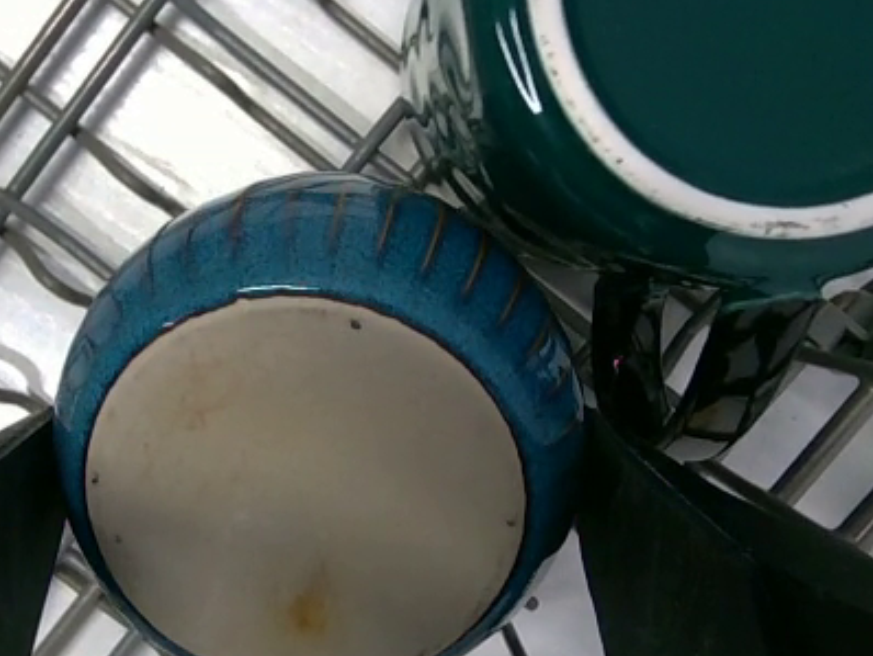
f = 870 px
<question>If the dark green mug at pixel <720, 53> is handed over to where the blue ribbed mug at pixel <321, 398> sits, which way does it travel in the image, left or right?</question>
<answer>left</answer>
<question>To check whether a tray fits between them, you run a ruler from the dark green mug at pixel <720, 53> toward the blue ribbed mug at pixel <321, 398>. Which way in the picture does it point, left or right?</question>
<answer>left</answer>
